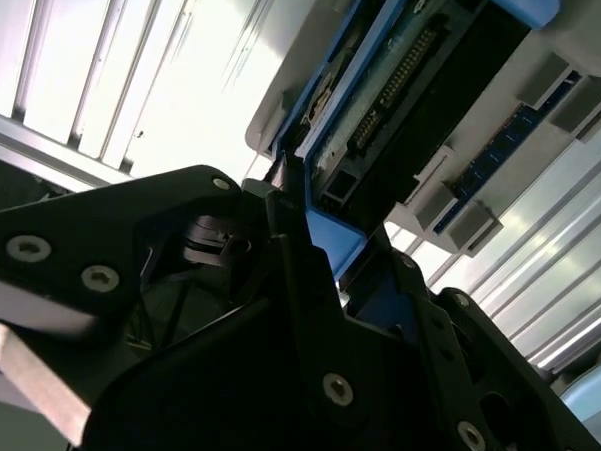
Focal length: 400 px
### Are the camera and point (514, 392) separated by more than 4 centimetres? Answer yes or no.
Yes.

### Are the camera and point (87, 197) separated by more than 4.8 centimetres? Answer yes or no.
Yes.

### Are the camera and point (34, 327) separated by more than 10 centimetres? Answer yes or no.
No.

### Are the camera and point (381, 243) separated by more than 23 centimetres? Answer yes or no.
No.

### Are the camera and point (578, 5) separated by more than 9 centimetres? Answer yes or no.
Yes.

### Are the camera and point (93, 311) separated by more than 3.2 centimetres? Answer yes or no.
Yes.

